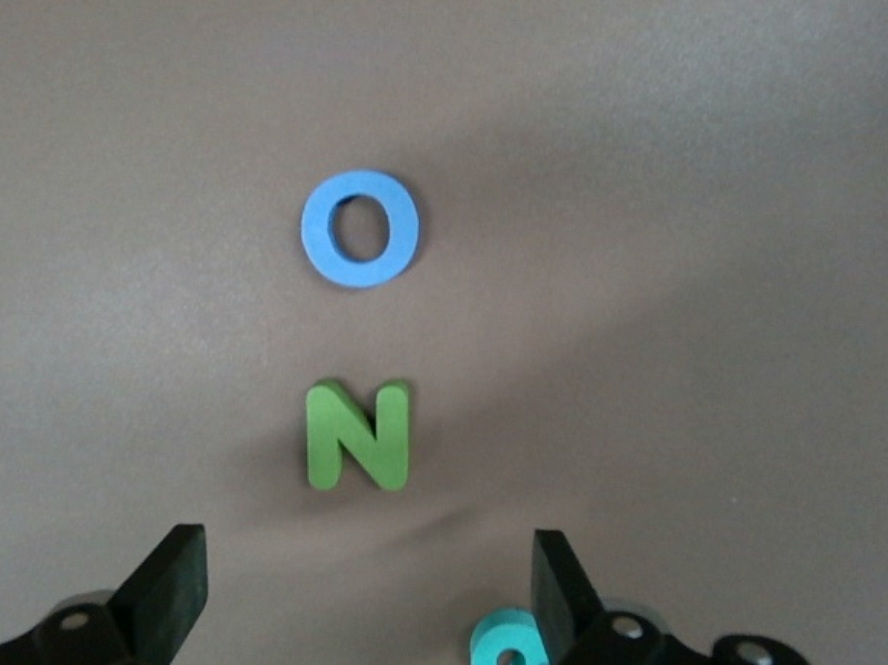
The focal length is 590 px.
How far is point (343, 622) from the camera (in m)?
0.192
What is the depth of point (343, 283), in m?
0.167
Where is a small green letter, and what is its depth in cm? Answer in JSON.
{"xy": [338, 428], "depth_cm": 17.4}
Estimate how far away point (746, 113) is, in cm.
16.4
